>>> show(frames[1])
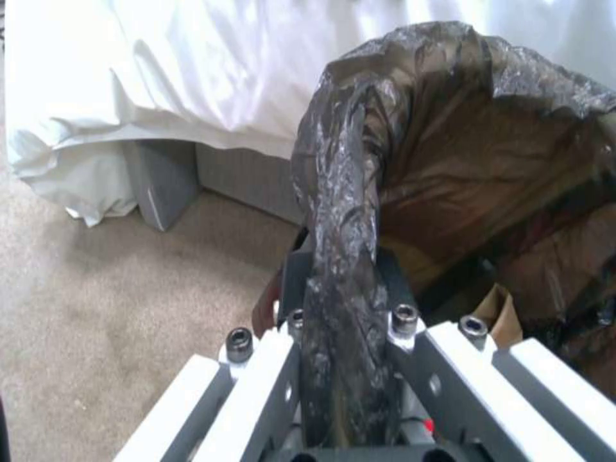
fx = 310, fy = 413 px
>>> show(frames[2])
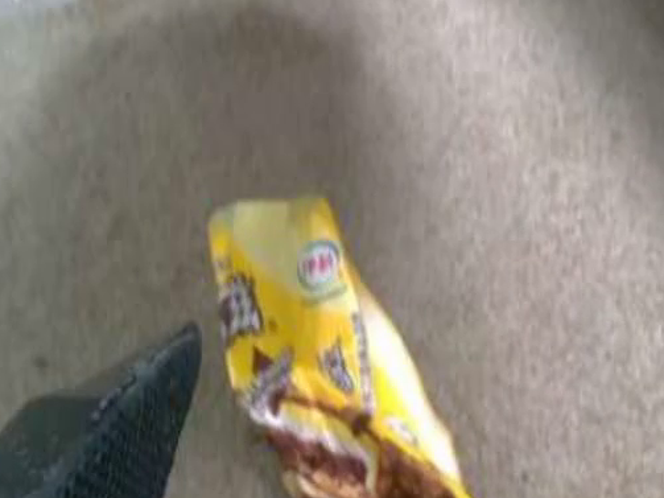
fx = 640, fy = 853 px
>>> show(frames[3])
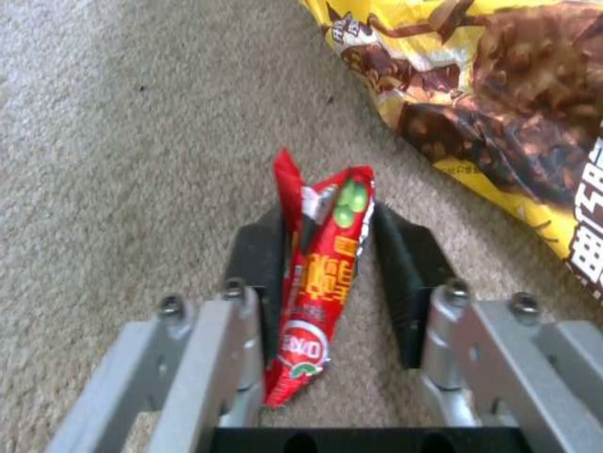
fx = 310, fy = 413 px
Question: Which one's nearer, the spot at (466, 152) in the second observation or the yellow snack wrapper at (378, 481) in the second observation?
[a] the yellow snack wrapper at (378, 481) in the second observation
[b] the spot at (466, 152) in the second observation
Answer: a

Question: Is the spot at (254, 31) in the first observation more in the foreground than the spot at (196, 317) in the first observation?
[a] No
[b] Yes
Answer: b

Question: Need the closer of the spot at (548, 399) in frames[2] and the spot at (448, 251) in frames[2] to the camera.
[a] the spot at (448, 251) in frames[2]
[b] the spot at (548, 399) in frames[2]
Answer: b

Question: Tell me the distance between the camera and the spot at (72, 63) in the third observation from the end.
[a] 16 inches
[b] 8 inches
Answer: a

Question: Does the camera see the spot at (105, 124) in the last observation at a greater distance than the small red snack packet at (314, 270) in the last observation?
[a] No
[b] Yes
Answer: b

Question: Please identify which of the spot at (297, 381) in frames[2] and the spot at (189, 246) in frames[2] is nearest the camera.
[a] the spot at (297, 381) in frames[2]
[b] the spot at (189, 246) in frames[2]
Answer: a

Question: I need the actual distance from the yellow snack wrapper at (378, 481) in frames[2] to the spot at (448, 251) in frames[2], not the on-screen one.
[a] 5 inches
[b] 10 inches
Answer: a

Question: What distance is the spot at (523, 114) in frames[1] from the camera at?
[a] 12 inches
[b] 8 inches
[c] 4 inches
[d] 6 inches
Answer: d

